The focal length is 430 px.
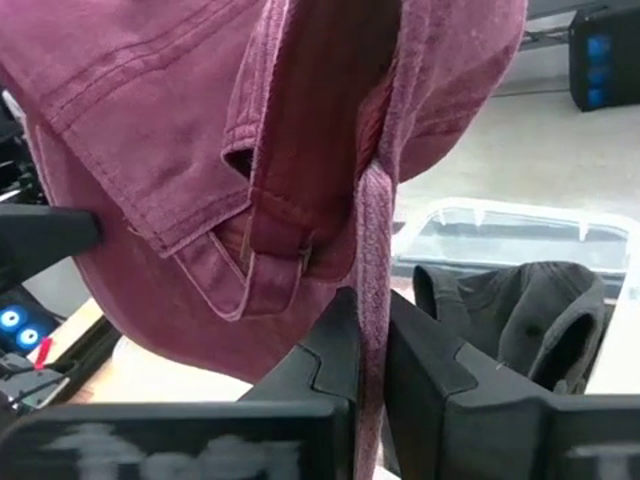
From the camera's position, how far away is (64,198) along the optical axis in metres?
0.17

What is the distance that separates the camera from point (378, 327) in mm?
85

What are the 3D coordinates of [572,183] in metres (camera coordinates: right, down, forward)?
(1.180, -0.264, 1.975)

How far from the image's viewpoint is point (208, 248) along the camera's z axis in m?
0.15

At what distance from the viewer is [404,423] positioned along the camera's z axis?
0.266 ft

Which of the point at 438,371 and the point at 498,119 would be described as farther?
the point at 498,119

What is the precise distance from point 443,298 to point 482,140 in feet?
8.06

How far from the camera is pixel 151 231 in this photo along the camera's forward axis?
0.15 m

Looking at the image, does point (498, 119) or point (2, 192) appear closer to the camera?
point (2, 192)

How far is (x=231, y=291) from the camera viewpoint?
150 mm

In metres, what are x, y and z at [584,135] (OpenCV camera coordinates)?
(1.408, -0.556, 2.242)

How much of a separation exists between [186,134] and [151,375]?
1.733 feet

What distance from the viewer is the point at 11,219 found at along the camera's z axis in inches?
6.53

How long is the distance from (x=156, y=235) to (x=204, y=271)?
0.066 ft

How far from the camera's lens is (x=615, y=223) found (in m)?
0.32

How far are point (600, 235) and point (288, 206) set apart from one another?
305 millimetres

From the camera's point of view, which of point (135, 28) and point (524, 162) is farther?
point (524, 162)

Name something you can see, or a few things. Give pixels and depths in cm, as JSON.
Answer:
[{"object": "dark cap", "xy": [536, 312], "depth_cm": 33.0}]
